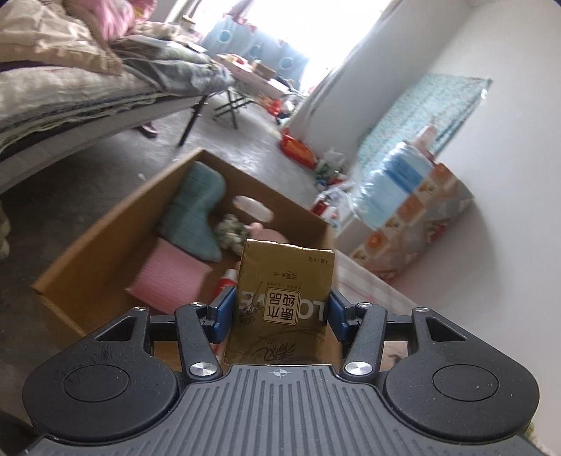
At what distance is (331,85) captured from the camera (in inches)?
87.70

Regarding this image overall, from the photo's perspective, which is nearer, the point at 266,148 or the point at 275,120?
the point at 266,148

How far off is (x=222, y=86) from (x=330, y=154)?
4.932 ft

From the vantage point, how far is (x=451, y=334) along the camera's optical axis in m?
0.068

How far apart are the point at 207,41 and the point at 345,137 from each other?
8.454 ft

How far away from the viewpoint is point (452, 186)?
729mm

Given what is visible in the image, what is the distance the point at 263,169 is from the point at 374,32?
1.803 metres

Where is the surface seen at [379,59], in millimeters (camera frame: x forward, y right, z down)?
(1994, 930, -1633)

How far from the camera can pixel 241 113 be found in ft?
8.265

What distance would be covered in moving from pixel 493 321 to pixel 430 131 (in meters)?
0.838

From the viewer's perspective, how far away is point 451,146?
1.092m

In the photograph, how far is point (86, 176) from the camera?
32.93 inches

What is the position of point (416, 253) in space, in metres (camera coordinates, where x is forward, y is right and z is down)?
(0.891, 0.503, 0.082)

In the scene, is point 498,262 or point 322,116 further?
point 322,116

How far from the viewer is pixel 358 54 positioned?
202.4 centimetres

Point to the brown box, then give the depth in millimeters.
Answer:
(105,253), 227 millimeters

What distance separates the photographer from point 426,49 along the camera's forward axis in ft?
5.911

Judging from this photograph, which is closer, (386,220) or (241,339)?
(241,339)
